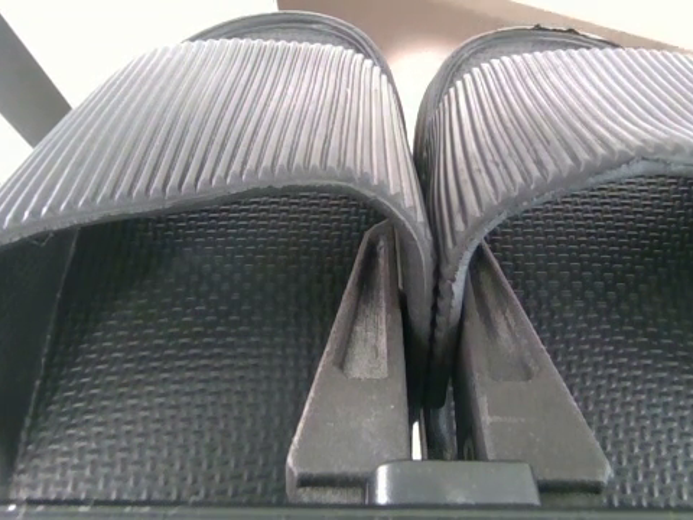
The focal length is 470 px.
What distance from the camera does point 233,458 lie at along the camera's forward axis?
0.115 metres

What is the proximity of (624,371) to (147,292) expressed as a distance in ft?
0.436

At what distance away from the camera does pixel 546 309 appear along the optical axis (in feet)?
0.407

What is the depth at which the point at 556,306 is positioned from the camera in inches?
4.91

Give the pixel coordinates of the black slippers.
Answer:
[217,145]

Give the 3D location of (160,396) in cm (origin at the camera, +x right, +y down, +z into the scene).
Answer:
(-4.8, 3.6, 12.7)

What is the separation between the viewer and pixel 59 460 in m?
0.123

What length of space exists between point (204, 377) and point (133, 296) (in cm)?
3.2

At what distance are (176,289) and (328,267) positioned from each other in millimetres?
44

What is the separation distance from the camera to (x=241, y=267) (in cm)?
13.7

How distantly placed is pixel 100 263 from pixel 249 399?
6.1cm

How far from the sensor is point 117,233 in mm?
143

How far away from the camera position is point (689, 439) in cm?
11.1

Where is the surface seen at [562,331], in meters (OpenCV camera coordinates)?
(0.058, 0.019, 0.122)

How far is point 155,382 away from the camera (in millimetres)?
129
